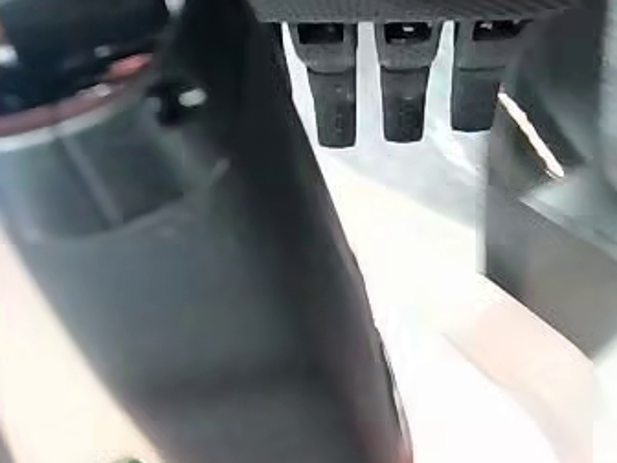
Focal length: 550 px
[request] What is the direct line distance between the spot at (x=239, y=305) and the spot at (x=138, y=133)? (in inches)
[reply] 1.1 inches
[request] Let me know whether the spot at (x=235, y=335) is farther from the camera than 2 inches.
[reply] Yes.
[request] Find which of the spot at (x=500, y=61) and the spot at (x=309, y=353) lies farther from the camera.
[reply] the spot at (x=500, y=61)
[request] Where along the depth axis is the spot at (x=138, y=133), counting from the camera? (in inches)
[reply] I'd estimate 2.1 inches.
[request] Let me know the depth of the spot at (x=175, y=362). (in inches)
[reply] 3.1 inches.
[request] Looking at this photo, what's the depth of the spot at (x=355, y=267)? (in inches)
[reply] Depth: 3.8 inches.
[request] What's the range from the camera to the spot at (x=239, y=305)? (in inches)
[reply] That's 2.9 inches.
